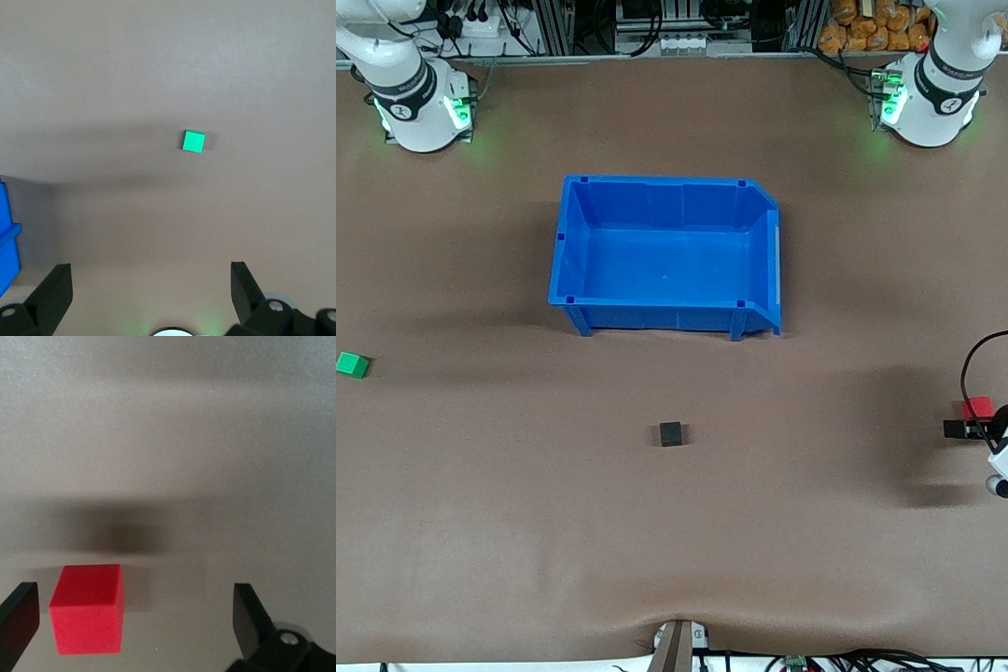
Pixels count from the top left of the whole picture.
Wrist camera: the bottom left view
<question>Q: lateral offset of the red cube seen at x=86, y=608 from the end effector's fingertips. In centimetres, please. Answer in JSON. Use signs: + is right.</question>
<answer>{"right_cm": -2.7}</answer>
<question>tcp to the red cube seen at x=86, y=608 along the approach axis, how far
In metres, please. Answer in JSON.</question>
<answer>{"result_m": 0.008}</answer>
